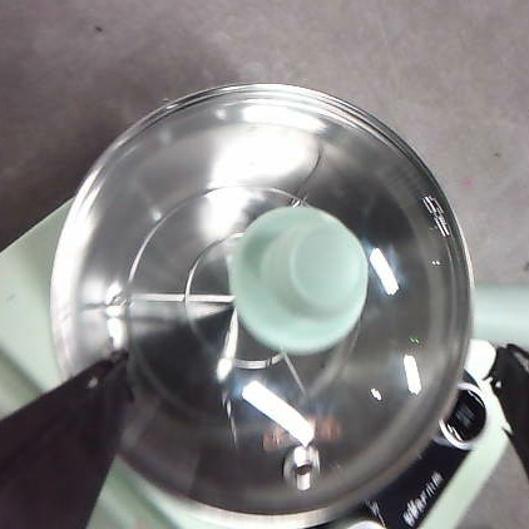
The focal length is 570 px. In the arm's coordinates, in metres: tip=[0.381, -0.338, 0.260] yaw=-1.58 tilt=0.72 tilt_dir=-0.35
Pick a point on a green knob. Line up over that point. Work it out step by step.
Green knob: at (297, 277)
Where the gripper would land: (248, 384)
Gap right in the picture ~ 0.004 m
Gap up in the picture ~ 0.029 m
Picture right, in the arm's axes = (cos(yaw), sin(yaw)) = (cos(-1.58), sin(-1.58)) = (-0.009, -1.000)
Picture up, in the arm's axes = (-sin(yaw), cos(yaw)) = (1.000, -0.009)
Move = gap right * picture right + gap up * picture up = 0.004 * (-0.009, -1.000) + 0.029 * (1.000, -0.009) = (0.029, -0.004) m
Goal = tip + move = (0.381, -0.338) + (0.029, -0.004) = (0.410, -0.342) m
Length of the move = sqrt(0.029**2 + (-0.004)**2) = 0.029 m
Lined up to begin with (within 0.02 m)? 0.029 >= 0.02, so no
